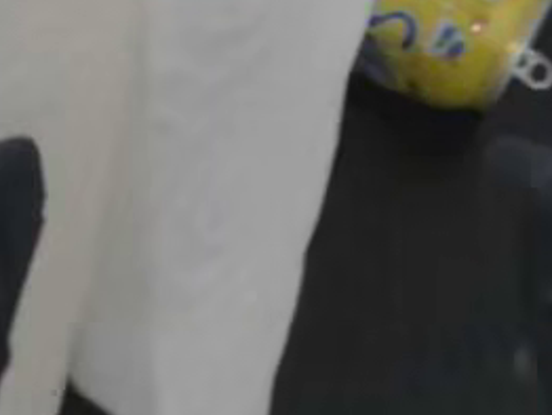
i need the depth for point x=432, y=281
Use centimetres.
about 44.9 cm
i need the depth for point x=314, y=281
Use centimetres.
about 43.7 cm
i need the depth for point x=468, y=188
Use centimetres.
about 48.6 cm
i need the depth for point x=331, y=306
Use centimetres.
about 43.2 cm
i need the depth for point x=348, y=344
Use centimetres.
about 42.2 cm
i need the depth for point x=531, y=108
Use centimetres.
about 52.8 cm
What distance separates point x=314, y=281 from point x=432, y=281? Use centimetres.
about 4.1 cm
